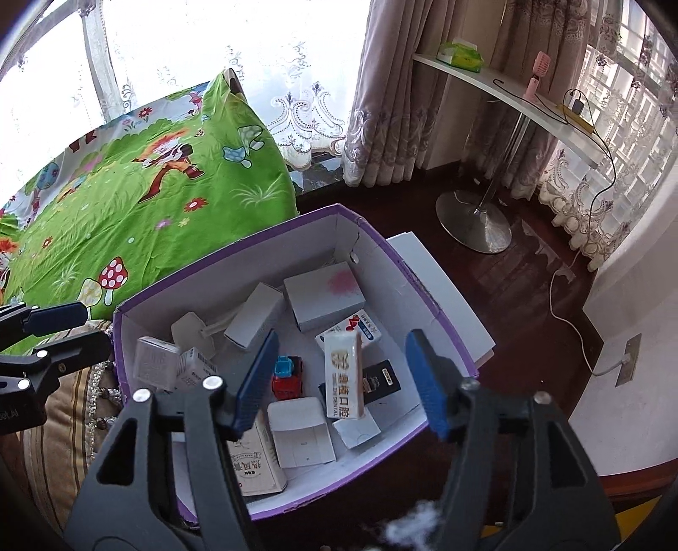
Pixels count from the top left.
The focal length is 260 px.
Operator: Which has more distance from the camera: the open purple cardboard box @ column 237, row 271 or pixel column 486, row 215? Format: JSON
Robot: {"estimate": "pixel column 486, row 215"}
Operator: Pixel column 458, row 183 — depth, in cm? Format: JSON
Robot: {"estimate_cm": 135.8}
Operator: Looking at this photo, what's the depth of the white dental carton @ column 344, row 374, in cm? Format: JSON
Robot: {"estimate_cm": 23.8}
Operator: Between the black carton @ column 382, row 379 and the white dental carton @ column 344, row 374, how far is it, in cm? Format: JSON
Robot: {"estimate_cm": 4.8}
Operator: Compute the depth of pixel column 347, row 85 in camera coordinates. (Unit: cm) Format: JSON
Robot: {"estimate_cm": 86.3}
